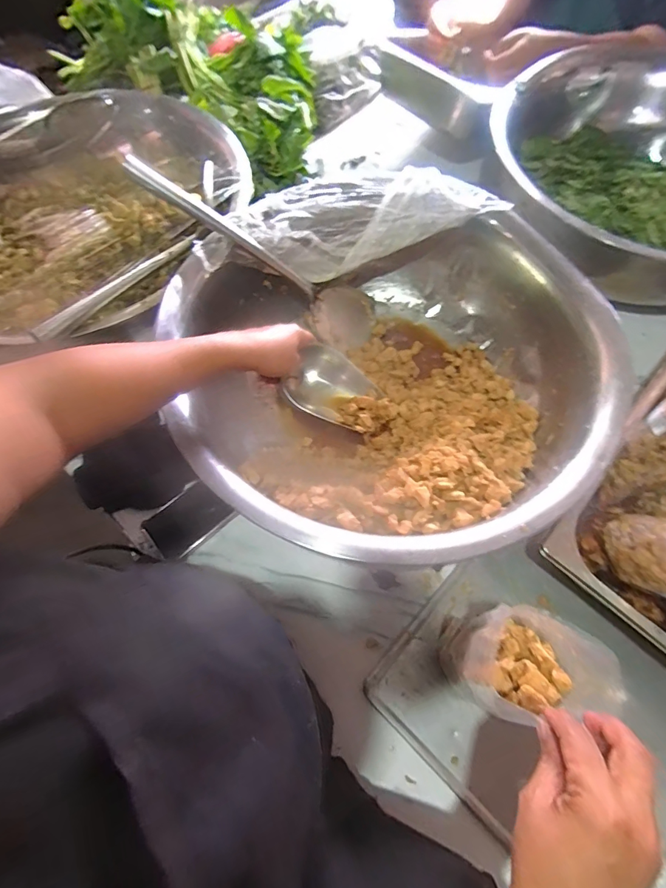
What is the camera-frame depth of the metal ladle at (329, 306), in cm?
63.1
